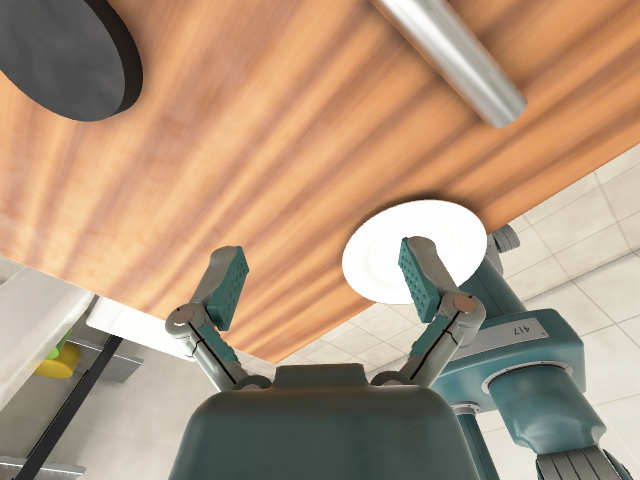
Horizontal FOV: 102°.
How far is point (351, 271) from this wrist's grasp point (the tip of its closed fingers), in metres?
0.26

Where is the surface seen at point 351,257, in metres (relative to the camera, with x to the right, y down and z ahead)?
(0.043, 0.024, 0.352)

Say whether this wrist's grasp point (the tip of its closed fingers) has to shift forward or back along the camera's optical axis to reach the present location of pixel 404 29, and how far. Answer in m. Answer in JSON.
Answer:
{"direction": "forward", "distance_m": 0.075}

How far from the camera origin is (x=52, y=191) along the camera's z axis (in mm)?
304

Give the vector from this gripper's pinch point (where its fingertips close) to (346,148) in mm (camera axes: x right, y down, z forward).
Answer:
(27, -102, 153)

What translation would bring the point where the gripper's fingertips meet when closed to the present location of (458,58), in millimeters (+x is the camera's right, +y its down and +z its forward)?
(105, -145, 79)

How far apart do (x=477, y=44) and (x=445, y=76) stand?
27 mm

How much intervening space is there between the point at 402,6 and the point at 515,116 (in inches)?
5.19

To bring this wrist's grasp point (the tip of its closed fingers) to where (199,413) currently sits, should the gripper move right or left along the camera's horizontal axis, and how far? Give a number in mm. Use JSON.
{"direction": "left", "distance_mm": 26}

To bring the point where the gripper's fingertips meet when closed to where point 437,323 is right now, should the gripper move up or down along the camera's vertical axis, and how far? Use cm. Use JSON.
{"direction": "down", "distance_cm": 2.0}

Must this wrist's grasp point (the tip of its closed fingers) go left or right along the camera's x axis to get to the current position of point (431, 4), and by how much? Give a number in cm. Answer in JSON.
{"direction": "right", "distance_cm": 7.6}

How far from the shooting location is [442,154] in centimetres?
27.7

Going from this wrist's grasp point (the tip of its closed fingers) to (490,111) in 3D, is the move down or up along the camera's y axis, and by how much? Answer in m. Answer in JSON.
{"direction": "up", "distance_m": 0.117}

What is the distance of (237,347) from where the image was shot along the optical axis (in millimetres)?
522

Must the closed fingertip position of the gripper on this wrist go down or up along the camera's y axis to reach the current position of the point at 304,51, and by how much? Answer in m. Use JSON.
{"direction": "up", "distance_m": 0.167}

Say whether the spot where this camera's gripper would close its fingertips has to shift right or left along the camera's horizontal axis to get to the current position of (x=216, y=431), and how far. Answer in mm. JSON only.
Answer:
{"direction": "left", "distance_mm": 21}

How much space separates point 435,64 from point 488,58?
0.04m

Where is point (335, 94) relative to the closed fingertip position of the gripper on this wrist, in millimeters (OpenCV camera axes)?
(14, -141, 122)

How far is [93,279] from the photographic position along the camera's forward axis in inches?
15.65

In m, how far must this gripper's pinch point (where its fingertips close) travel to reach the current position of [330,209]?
0.20
